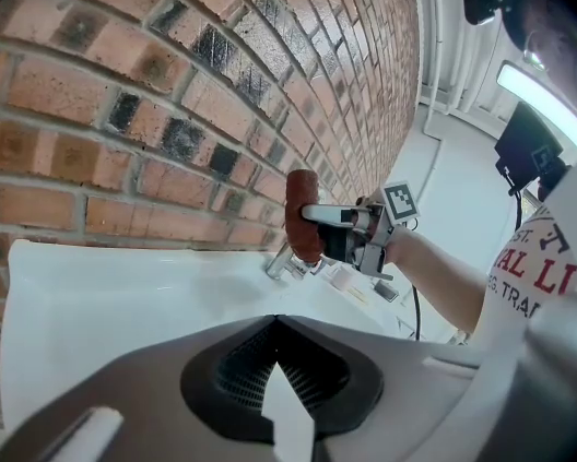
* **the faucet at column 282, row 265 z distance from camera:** 441 mm
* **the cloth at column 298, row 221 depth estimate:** 262 mm
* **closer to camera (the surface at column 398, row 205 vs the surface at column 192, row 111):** the surface at column 192, row 111
